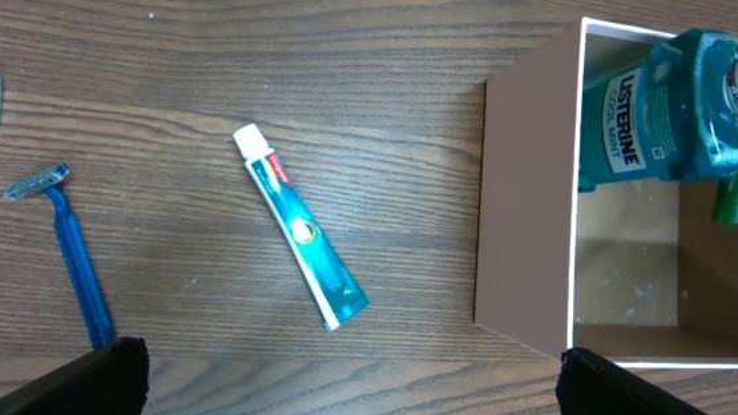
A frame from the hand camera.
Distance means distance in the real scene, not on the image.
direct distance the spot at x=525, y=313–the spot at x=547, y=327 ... 21 millimeters.
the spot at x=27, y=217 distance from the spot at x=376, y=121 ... 232 millimeters.
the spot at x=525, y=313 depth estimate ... 254 millimeters.
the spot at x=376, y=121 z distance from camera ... 311 millimeters.
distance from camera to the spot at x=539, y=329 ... 240 millimeters.
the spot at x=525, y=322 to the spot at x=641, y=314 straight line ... 166 millimeters.
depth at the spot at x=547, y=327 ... 234 millimeters.
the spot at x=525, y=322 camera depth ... 253 millimeters.
